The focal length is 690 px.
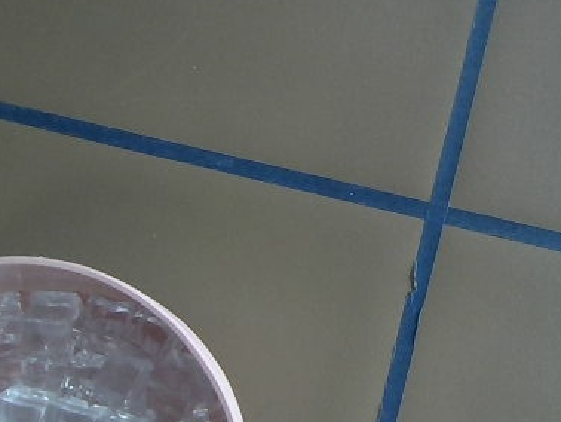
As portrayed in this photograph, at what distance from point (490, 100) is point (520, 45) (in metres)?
0.035

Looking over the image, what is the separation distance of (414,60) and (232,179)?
12.2cm

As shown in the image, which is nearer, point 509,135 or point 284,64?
point 509,135

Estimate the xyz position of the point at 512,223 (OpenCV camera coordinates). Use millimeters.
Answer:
(125, 7, 360)

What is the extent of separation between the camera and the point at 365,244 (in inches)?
14.68

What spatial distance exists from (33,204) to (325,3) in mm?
201

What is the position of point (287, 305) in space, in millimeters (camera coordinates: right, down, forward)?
(4, 51, 377)

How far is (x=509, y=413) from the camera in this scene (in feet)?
1.155

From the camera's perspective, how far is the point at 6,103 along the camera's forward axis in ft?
1.368

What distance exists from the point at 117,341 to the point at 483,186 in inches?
8.01

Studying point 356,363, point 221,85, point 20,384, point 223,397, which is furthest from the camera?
point 221,85

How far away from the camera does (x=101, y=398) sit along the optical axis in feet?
1.105

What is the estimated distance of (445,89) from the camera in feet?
1.221

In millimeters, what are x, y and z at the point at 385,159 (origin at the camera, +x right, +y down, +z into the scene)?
(58, -28, 375)

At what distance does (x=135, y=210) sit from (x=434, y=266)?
16.9 centimetres

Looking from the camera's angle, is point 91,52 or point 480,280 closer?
point 480,280

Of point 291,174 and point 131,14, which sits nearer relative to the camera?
point 291,174

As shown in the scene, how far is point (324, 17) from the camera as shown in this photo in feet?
1.273

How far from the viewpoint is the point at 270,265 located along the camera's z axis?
381mm

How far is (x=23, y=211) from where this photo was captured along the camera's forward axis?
1.342 feet

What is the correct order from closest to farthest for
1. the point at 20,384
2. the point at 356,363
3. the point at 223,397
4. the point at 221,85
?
the point at 223,397
the point at 20,384
the point at 356,363
the point at 221,85

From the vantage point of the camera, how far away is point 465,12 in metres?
0.374

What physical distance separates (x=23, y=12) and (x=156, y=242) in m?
0.159
